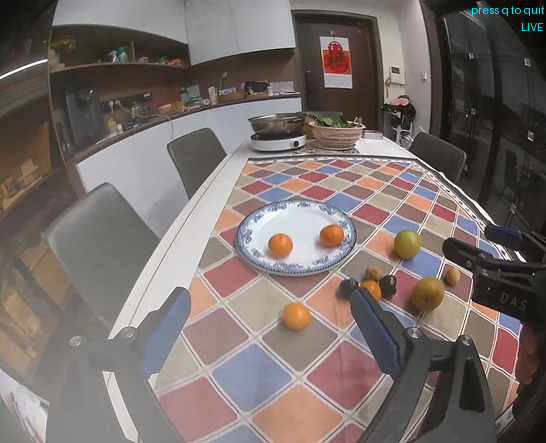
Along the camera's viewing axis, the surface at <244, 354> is 21.8 cm out.
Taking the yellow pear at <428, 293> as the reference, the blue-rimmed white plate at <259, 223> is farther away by 21.8 cm.
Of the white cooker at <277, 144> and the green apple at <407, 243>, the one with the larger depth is the white cooker.
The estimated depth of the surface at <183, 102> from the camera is 181.4 cm.
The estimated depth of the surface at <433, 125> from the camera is 131.1 cm.
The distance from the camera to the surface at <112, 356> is 5.0 cm.
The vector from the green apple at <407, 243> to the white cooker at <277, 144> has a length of 66.4 cm.
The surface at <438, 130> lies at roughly 131.7 cm from the camera.
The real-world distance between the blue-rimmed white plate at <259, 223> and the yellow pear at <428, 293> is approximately 32.6 cm.
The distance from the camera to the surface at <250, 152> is 89.7 cm.
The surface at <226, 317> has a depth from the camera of 26.4 cm.
